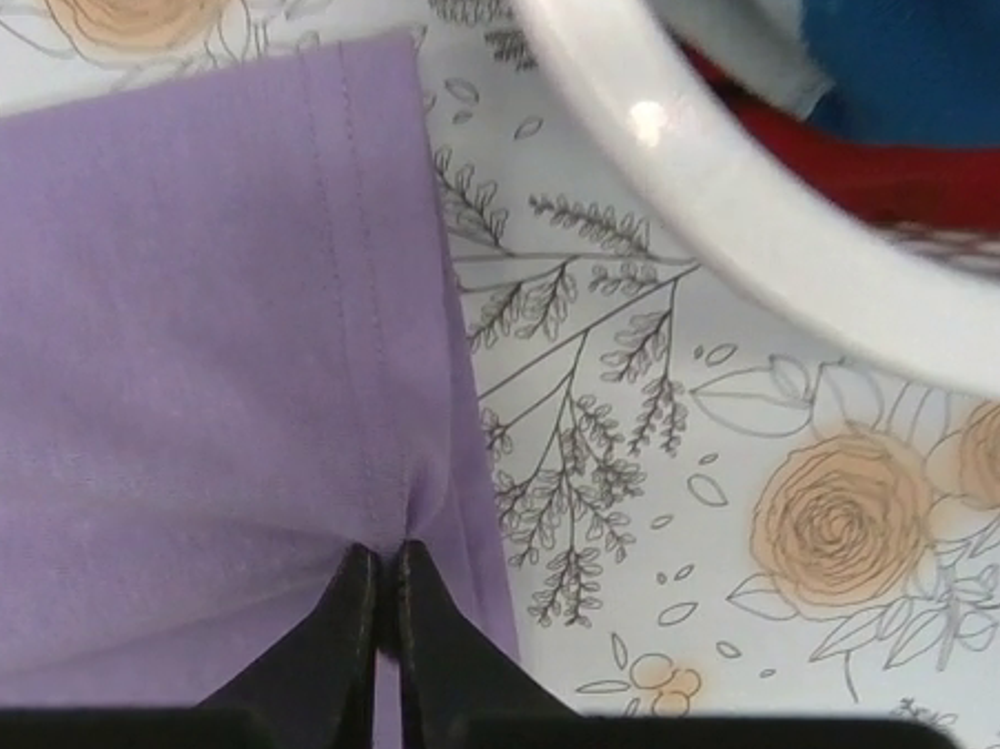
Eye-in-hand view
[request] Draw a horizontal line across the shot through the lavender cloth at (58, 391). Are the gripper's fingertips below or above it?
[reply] In the shot, the gripper's fingertips are below the lavender cloth at (58, 391).
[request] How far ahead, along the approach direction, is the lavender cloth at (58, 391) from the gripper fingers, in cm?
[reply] About 3.5 centimeters along the axis.
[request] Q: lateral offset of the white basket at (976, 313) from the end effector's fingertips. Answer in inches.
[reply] 2.4 inches right to line up with the white basket at (976, 313).
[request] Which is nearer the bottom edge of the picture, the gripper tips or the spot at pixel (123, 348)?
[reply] The gripper tips are nearer the bottom of the picture than the spot at pixel (123, 348).
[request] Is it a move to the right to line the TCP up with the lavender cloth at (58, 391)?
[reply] no
